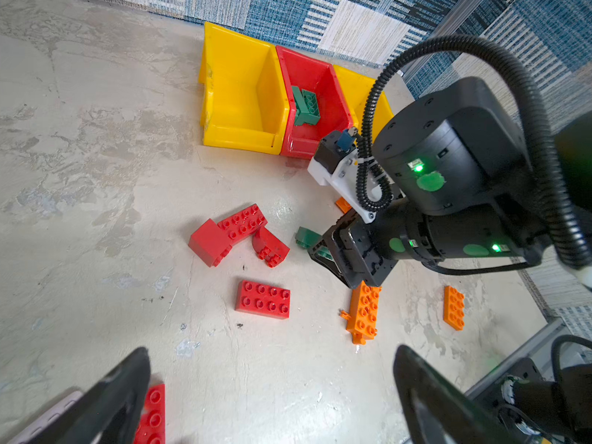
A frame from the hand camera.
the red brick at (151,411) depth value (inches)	8
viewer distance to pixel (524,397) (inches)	16
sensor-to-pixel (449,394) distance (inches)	3
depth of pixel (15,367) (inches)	8
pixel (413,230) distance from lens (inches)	9
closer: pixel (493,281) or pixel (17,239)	pixel (17,239)
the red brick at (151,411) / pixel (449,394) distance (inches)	10
